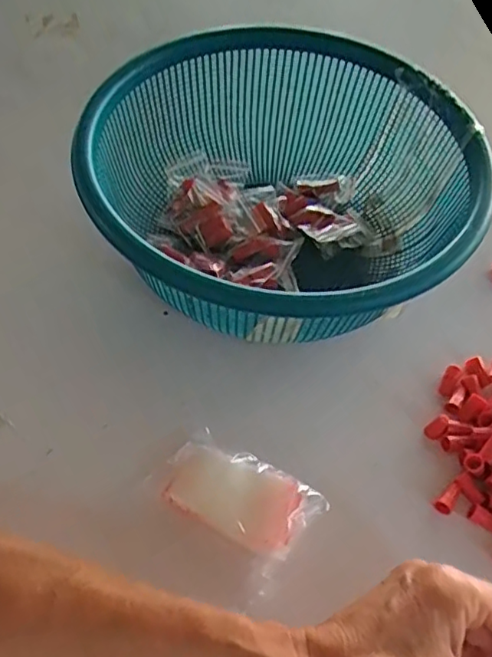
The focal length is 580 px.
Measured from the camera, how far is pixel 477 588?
28.1cm

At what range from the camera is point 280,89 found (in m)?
0.538

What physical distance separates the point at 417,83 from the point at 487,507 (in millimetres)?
337

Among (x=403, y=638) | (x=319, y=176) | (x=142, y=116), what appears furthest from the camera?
(x=319, y=176)

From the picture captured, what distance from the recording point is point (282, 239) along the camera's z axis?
497 millimetres

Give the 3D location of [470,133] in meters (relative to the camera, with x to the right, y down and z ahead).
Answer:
(0.165, -0.143, 0.445)

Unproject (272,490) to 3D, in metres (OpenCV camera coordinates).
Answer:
(0.017, 0.103, 0.366)

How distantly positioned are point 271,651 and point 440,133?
410 mm

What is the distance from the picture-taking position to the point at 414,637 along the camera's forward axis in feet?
0.869

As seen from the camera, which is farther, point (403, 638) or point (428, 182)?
point (428, 182)

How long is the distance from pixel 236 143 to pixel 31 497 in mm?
358

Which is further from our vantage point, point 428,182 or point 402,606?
point 428,182

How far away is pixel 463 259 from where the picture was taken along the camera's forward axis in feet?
1.223

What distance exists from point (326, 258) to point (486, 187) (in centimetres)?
13.9

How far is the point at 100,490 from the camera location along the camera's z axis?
1.241 ft

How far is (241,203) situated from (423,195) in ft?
0.504

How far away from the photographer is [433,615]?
0.886 feet

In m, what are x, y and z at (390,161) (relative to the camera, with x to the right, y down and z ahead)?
(0.128, -0.147, 0.531)

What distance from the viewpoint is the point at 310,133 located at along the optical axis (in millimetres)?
556

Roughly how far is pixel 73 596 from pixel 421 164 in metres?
0.424

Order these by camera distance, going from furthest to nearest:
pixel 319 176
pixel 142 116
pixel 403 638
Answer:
pixel 319 176
pixel 142 116
pixel 403 638

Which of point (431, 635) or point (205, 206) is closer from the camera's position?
point (431, 635)

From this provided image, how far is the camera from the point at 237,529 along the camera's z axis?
1.175 ft
